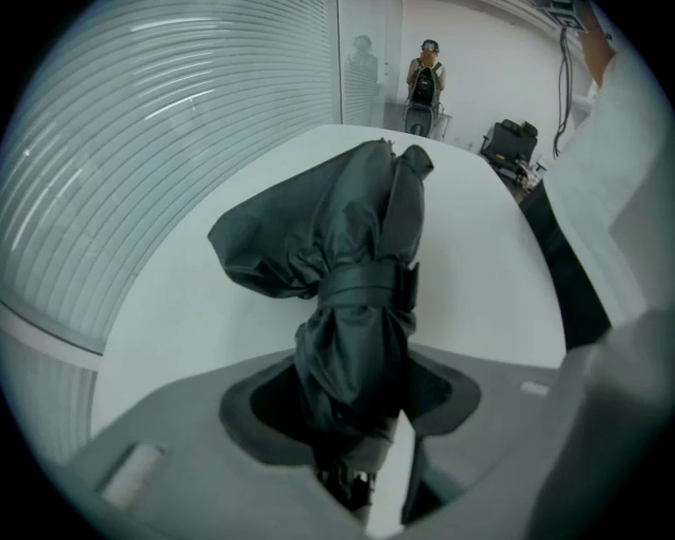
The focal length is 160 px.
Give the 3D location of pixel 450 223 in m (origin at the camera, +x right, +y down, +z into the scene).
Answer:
(0.195, -0.082, 0.240)

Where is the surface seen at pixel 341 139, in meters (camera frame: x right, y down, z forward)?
(0.005, -0.412, 0.422)

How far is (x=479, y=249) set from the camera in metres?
0.212

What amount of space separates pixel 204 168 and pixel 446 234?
23.03 inches

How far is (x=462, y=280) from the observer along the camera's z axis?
190 millimetres

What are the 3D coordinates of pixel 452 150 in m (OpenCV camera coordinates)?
(0.404, -0.428, 0.416)

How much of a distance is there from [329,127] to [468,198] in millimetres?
584

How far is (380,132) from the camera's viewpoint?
47.0 cm

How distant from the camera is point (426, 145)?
422 mm

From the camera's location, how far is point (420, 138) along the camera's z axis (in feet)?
1.483

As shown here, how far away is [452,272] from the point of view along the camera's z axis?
0.644 feet

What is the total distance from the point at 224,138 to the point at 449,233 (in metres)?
0.604

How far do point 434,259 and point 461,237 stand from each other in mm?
80

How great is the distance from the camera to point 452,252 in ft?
0.692

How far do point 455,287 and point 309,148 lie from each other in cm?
49.6

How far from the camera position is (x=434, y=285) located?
0.623ft

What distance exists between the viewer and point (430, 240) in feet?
0.730
